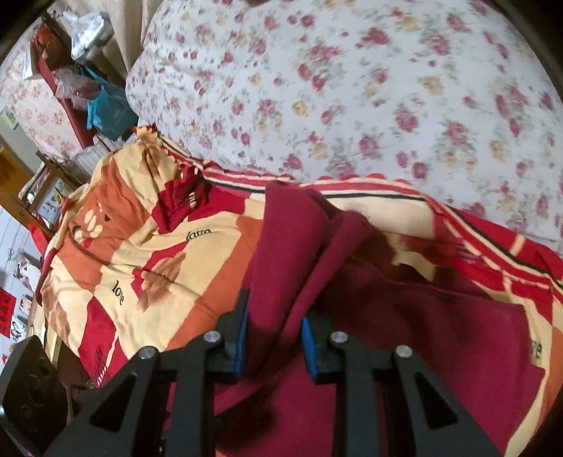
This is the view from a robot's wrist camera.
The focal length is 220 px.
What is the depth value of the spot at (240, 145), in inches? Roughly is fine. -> About 13 inches
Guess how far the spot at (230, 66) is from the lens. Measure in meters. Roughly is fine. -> About 0.28 meters
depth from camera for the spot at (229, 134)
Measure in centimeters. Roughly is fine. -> About 33 centimeters
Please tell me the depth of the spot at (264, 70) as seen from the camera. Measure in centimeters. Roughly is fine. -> About 25 centimeters
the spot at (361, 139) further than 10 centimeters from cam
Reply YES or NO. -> YES
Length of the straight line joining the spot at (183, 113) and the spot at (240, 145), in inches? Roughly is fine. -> About 7 inches
